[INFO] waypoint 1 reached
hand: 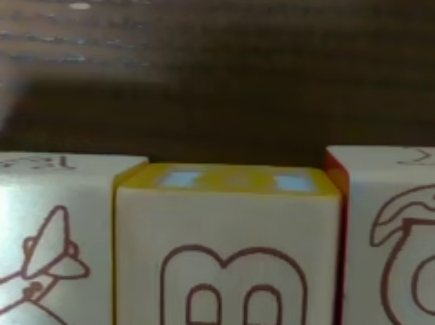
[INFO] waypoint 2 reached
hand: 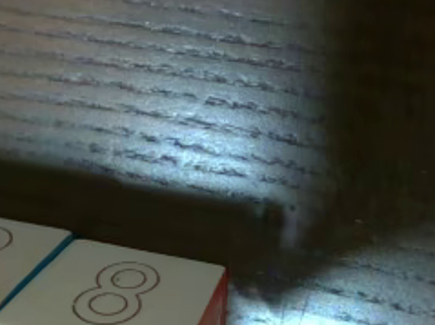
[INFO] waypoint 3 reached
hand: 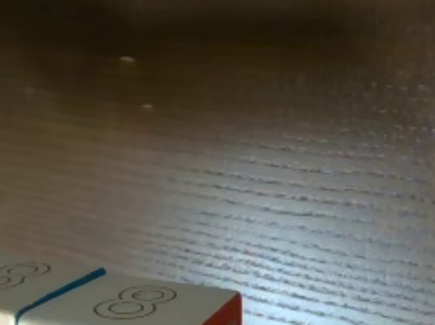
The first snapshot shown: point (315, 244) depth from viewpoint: 7.3 cm
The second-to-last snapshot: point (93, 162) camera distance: 10.4 cm
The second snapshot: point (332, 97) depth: 9.0 cm
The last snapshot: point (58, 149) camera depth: 22.4 cm
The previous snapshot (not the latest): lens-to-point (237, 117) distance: 9.5 cm
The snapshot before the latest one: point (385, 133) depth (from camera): 9.0 cm
